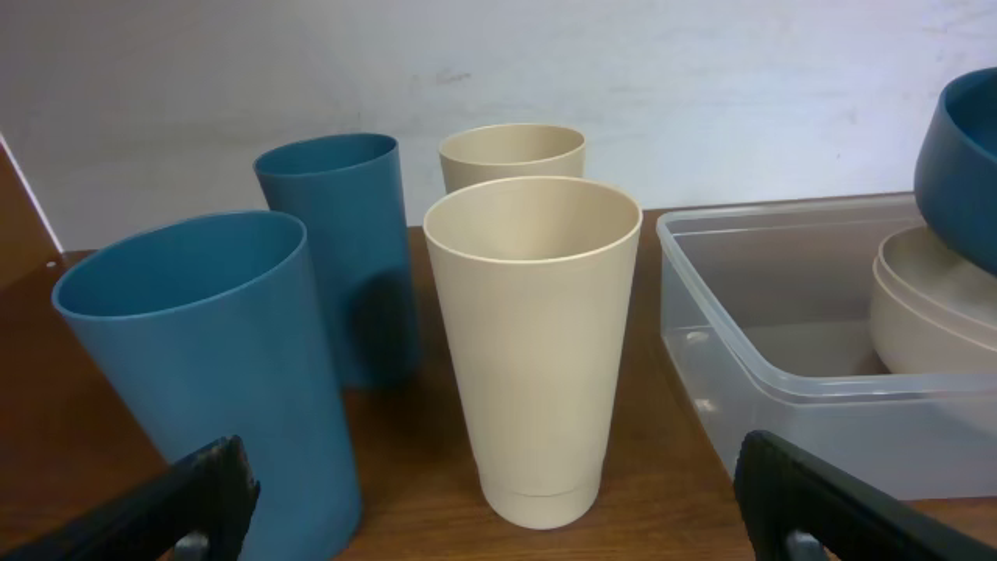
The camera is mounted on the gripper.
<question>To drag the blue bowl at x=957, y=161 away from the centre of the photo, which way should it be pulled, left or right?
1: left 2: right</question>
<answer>2</answer>
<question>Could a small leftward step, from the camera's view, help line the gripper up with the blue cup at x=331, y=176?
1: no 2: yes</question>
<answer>2</answer>
